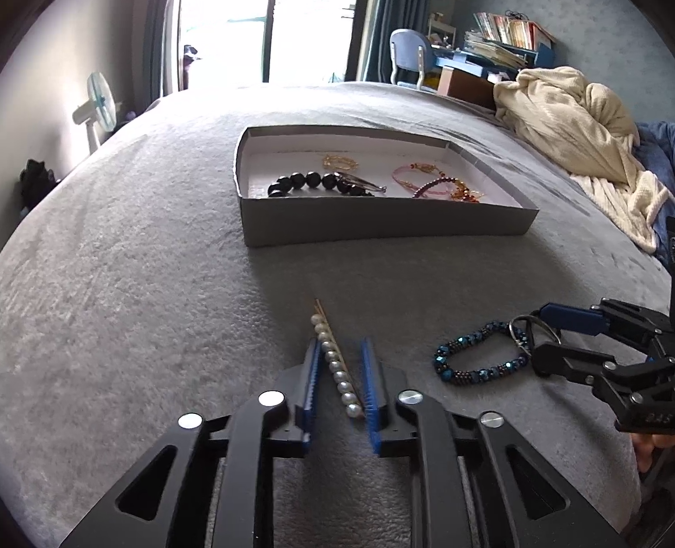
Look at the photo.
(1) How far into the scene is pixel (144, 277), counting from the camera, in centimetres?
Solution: 13.9 centimetres, roughly.
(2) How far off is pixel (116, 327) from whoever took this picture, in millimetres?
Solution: The camera is 109 millimetres from pixel (116, 327).
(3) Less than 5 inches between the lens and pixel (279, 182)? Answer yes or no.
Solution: no
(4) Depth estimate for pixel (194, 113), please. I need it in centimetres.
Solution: Somewhere near 46.4 centimetres.
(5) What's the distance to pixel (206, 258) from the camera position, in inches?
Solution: I'd say 6.2 inches.
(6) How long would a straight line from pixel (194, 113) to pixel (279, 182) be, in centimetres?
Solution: Estimated: 46.7 centimetres.
